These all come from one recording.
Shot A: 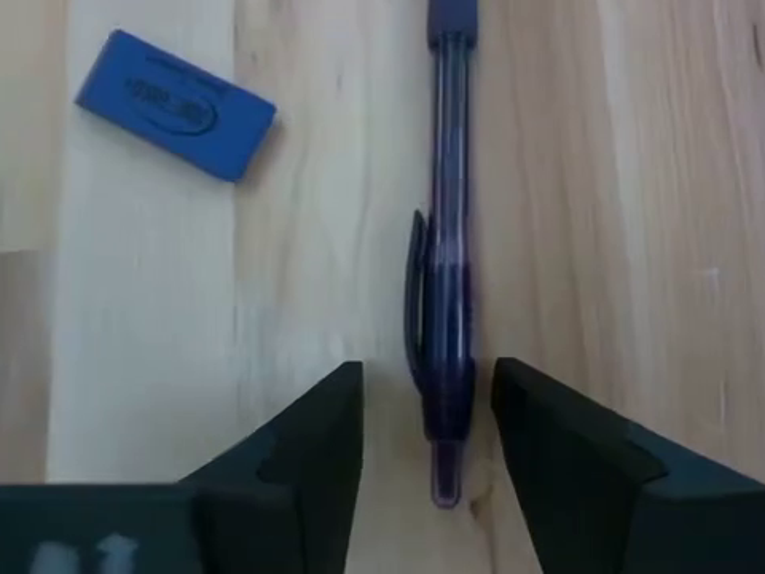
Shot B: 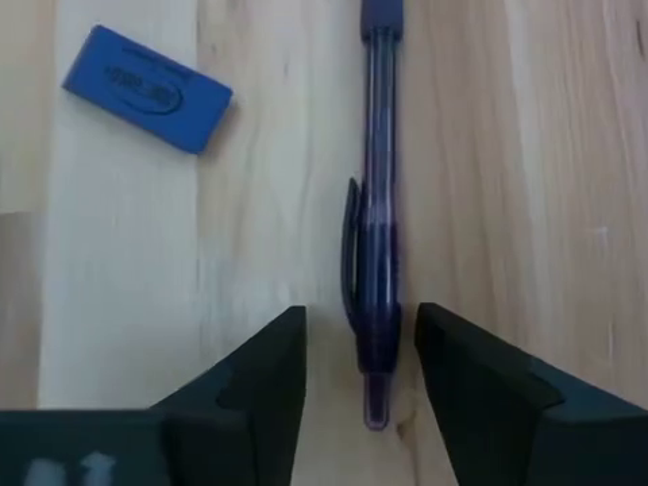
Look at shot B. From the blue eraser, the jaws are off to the right as seen in the photo.
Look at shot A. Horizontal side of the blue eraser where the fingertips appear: right
